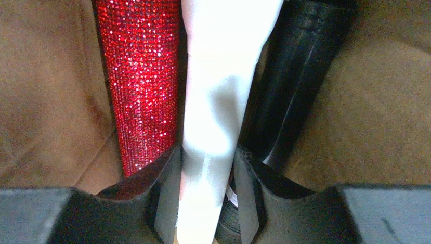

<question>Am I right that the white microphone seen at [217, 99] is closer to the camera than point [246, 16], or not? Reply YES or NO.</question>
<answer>NO</answer>
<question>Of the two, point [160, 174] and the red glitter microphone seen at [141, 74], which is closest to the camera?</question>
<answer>point [160, 174]</answer>
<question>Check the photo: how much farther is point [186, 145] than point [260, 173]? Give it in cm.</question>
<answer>4.1 cm</answer>
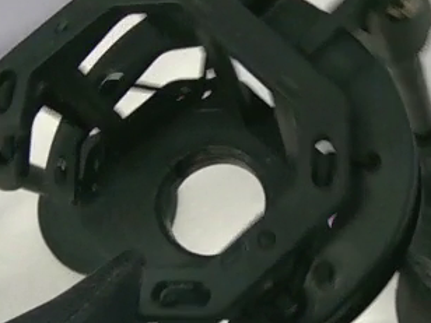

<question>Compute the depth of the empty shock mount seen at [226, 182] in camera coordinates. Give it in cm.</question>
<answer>44.0 cm</answer>
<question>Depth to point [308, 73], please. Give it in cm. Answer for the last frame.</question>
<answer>13.0 cm</answer>
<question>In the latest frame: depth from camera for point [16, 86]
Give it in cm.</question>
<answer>15.4 cm</answer>
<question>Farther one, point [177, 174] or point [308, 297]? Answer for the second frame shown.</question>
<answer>point [177, 174]</answer>
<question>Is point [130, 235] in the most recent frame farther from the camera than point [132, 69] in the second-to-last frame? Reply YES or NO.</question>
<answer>YES</answer>
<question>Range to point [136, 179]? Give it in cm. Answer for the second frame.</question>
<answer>17.1 cm</answer>
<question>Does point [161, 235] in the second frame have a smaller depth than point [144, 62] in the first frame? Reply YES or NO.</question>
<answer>NO</answer>
